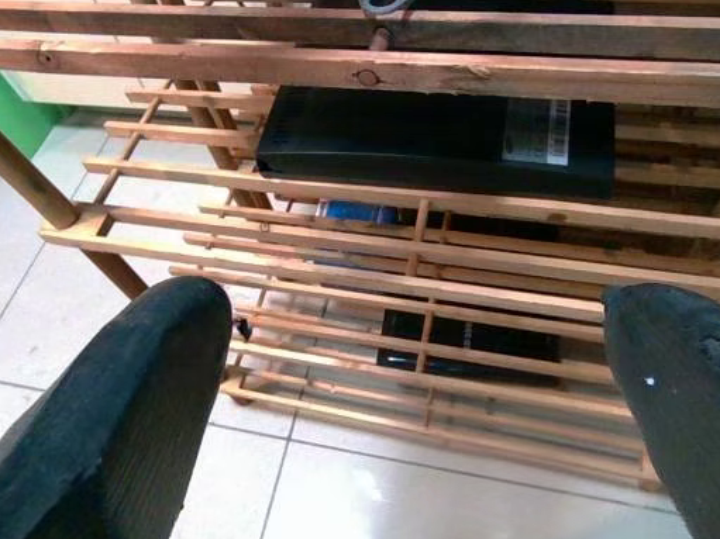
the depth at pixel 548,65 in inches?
approx. 8.5 in
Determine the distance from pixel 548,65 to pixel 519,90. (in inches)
approx. 0.6 in
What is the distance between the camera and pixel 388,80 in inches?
approx. 9.3 in
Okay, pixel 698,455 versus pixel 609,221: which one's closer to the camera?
pixel 698,455
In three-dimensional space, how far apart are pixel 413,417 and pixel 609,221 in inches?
approx. 19.8 in
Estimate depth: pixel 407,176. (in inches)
approx. 15.8 in
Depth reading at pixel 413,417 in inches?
approx. 31.7 in
